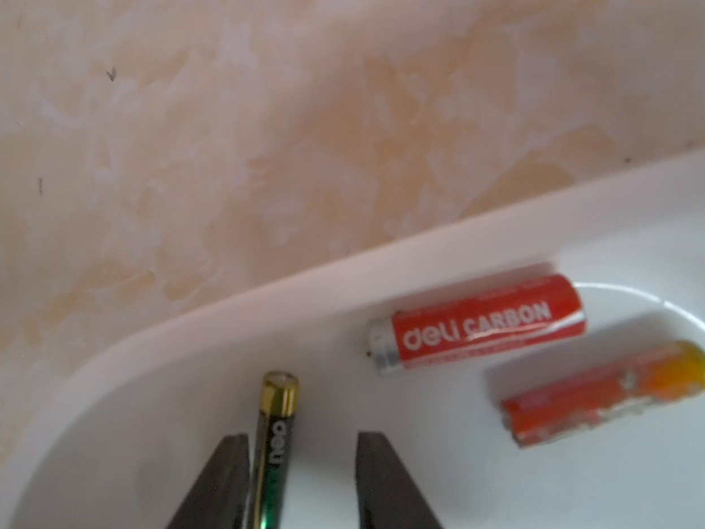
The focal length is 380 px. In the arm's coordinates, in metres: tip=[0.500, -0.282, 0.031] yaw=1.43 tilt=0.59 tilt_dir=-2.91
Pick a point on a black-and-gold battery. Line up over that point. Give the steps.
Black-and-gold battery: pixel (274, 455)
Going straight down, the gripper lands at: (314, 425)
Gap right in the picture ≈ -0.009 m
Gap up in the picture ≈ -0.005 m
Picture right, in the arm's axes = (cos(yaw), sin(yaw)) = (cos(1.43), sin(1.43)) = (0.140, 0.990)
Picture up, in the arm's axes = (-sin(yaw), cos(yaw)) = (-0.990, 0.140)
Move = gap right × picture right + gap up × picture up = -0.009 × (0.140, 0.990) + (-0.005) × (-0.990, 0.140) = (0.004, -0.010) m
New position = tip + move = (0.500, -0.282) + (0.004, -0.010) = (0.504, -0.292) m
Length of the move = √(0.004² + (-0.010)²) = 0.011 m
Lined up to begin with (within 0.02 m)? 0.011 < 0.02, so yes
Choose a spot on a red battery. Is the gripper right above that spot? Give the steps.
Red battery: pixel (478, 324)
Going straight down, the gripper lands at: (314, 425)
Gap right in the picture ≈ 0.044 m
Gap up in the picture ≈ 0.030 m
Picture right, in the arm's axes = (cos(yaw), sin(yaw)) = (cos(1.43), sin(1.43)) = (0.140, 0.990)
Picture up, in the arm's axes = (-sin(yaw), cos(yaw)) = (-0.990, 0.140)
Move = gap right × picture right + gap up × picture up = 0.044 × (0.140, 0.990) + 0.030 × (-0.990, 0.140) = (-0.024, 0.048) m
New position = tip + move = (0.500, -0.282) + (-0.024, 0.048) = (0.476, -0.234) m
Length of the move = √((-0.024)² + 0.048²) = 0.054 m
Lined up (within 0.02 m)? 0.054 ≥ 0.02, so no
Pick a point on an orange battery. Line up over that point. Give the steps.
Orange battery: pixel (608, 393)
Going straight down, the gripper lands at: (314, 425)
Gap right in the picture ≈ 0.073 m
Gap up in the picture ≈ 0.015 m
Picture right, in the arm's axes = (cos(yaw), sin(yaw)) = (cos(1.43), sin(1.43)) = (0.140, 0.990)
Picture up, in the arm's axes = (-sin(yaw), cos(yaw)) = (-0.990, 0.140)
Move = gap right × picture right + gap up × picture up = 0.073 × (0.140, 0.990) + 0.015 × (-0.990, 0.140) = (-0.005, 0.074) m
New position = tip + move = (0.500, -0.282) + (-0.005, 0.074) = (0.495, -0.208) m
Length of the move = √((-0.005)² + 0.074²) = 0.074 m
Lined up to begin with (within 0.02 m)? 0.074 ≥ 0.02, so no
